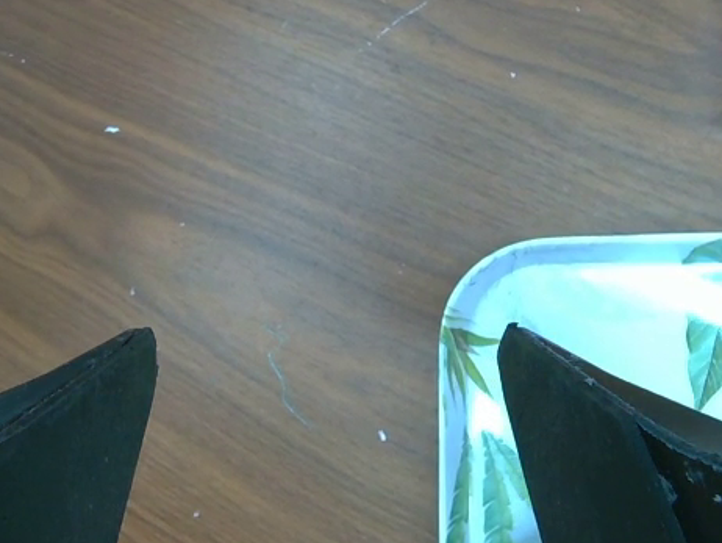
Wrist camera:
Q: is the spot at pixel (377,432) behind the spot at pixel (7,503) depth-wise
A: Yes
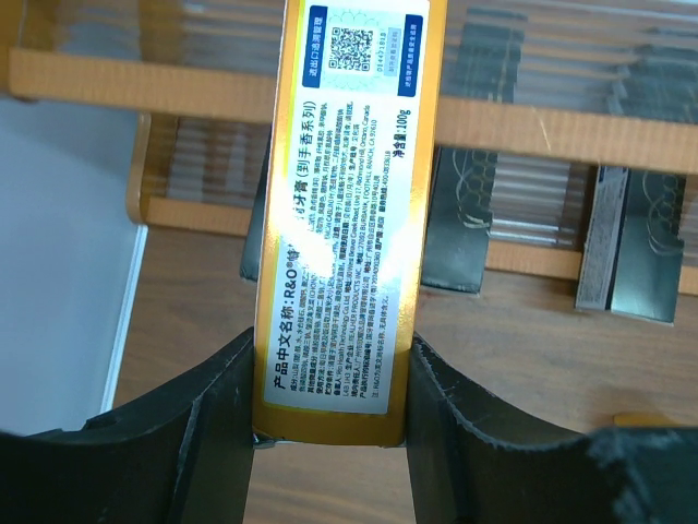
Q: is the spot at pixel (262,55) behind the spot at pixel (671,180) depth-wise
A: No
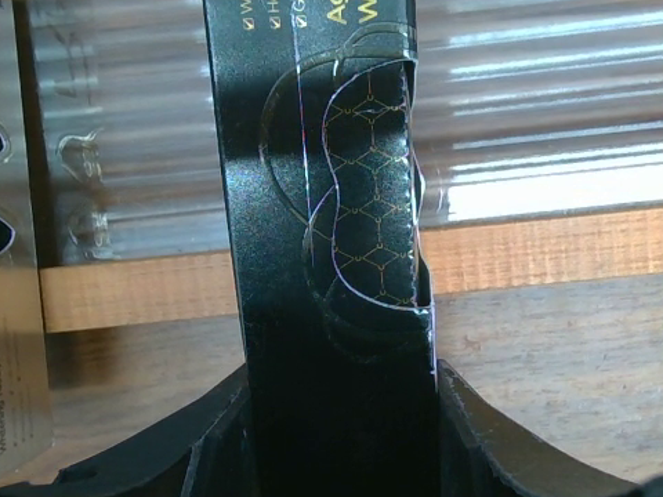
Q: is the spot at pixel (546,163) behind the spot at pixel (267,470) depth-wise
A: Yes
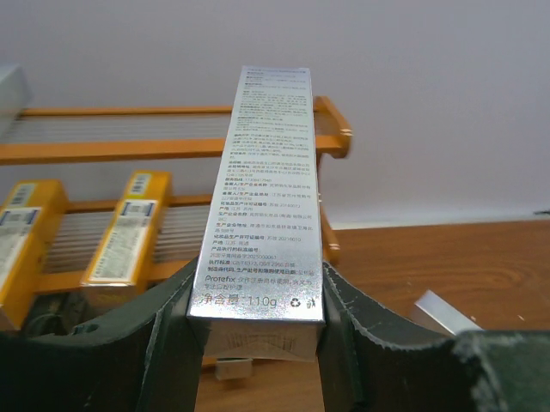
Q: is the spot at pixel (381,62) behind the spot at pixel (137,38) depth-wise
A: Yes
